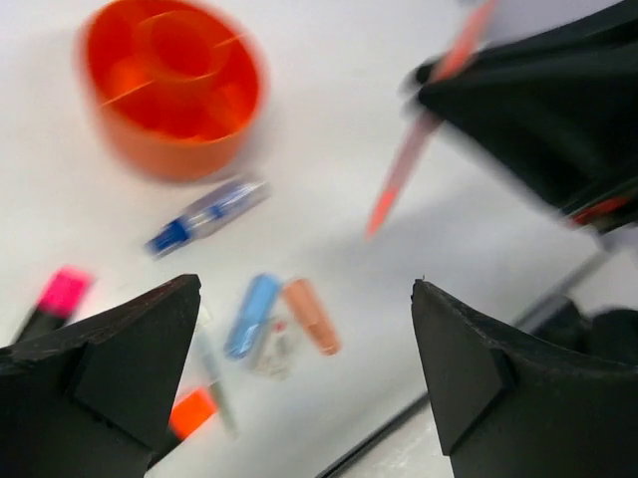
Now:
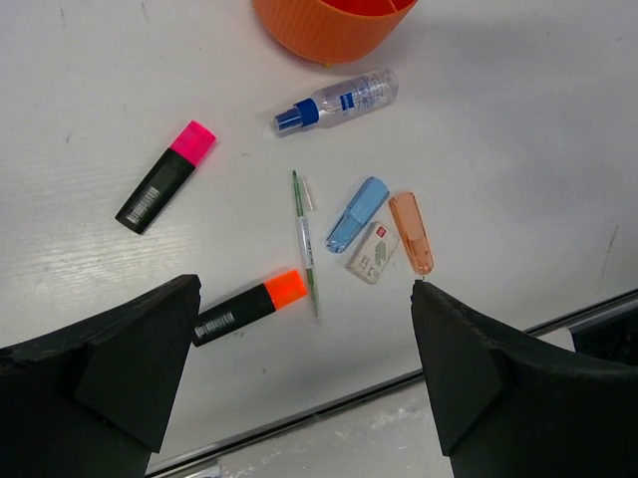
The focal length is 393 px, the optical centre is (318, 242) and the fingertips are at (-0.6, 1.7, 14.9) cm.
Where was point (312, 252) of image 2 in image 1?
[214, 364]
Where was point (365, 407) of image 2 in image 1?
out of view
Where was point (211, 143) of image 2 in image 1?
[83, 286]
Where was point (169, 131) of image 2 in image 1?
[30, 289]
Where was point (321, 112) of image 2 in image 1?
[196, 225]
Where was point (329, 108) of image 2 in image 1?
[203, 220]
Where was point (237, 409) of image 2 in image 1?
out of view
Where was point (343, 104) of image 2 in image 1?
[216, 212]
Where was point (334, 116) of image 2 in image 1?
[211, 224]
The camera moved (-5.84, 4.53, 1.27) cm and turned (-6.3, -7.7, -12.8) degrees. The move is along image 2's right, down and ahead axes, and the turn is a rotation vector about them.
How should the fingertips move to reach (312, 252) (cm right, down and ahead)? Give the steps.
Match in image 1: (214, 364)
Lens distortion: small
Without the rotation = (214, 364) rotated by (6.3, 7.7, 12.8) degrees = (252, 297)
Disparity in x = 252 - 312 = -60 px
Pixels from centre = 252 - 318 = -66 px
Depth = (focal length × move right - pixels from centre × move ahead) / disparity = (393 × (-5.84) - (-66) × 1.27) / (-60) = (-2295.12 - (-83.82)) / (-60) = -2211.3 / (-60) = 36.9 cm
Right of the camera = (x - centre x) × depth / focal length = (312 - 318) × 36.9 / 393 = -0.6 cm
Down from the camera = (y - centre y) × depth / focal length = (252 - 242) × 36.9 / 393 = 0.9 cm
Offset = (right, down, depth) - fingertips = (-0.6, 0.9, 36.9) - (-0.6, 1.7, 14.9) = (0.0, -0.8, 22.0) cm
Between the fingers? no
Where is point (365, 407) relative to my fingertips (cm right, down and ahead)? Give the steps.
Match in image 1: out of view, so can't triangulate
Estimated depth ≈ 36.6 cm
Right of the camera = (x - centre x) × depth / focal length = (365 - 318) × 36.6 / 393 = 4.4 cm
Down from the camera = (y - centre y) × depth / focal length = (407 - 242) × 36.6 / 393 = 15.4 cm
Offset = (right, down, depth) - fingertips = (4.4, 15.4, 36.6) - (-0.6, 1.7, 14.9) = (5.0, 13.7, 21.7) cm
Between the fingers? no
